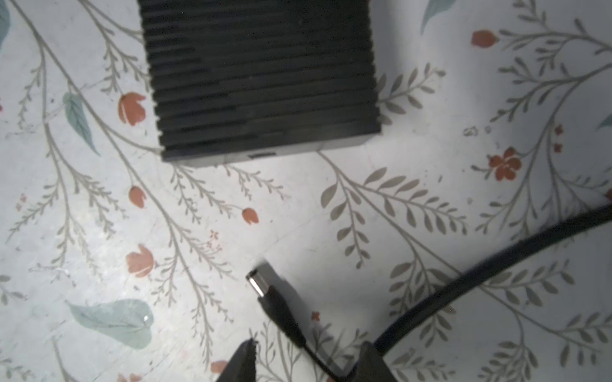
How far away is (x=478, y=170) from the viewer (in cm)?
11.1

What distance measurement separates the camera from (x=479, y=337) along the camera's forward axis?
0.114 meters

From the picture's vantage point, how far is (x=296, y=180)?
0.354 ft

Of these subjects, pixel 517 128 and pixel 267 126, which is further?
pixel 517 128

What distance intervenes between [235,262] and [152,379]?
0.059 metres

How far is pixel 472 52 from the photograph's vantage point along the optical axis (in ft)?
0.355

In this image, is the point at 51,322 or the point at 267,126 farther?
the point at 51,322

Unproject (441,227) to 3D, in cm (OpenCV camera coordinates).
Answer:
(5.7, 1.4, 11.1)

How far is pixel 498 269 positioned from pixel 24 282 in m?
0.191

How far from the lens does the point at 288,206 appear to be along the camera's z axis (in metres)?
0.108

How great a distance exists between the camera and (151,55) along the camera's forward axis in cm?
7.8

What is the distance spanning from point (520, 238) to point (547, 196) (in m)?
0.020

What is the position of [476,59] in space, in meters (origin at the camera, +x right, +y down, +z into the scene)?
(0.068, -0.049, 0.108)

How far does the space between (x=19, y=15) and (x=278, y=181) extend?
11.0 cm

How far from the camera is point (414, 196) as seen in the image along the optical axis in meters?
0.110

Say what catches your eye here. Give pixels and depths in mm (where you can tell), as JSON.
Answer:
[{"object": "switch port", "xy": [263, 155]}, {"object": "plug", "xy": [266, 288], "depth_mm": 109}]

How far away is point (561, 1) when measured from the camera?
0.356 feet
